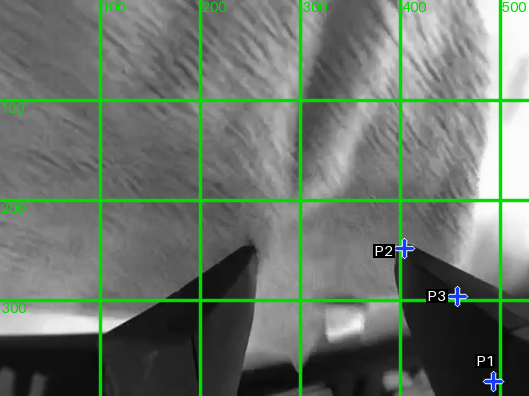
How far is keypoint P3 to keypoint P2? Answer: ~3.1 cm.
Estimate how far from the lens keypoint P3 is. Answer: ~6.9 cm.
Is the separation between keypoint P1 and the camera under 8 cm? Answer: Yes.
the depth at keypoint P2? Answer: ~10.0 cm.
